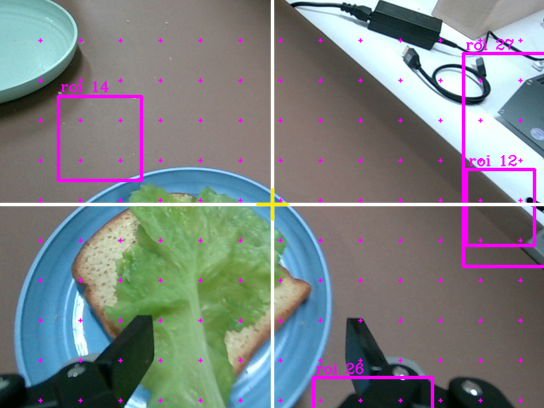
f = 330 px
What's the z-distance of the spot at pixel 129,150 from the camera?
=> 31.1 centimeters.
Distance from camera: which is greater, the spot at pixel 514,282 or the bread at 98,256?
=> The spot at pixel 514,282.
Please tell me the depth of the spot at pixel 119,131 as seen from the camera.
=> 32.3 centimeters.
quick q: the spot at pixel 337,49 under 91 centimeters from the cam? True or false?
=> True.
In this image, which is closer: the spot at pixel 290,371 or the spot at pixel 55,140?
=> The spot at pixel 290,371.
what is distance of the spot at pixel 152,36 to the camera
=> 42.1 centimeters.
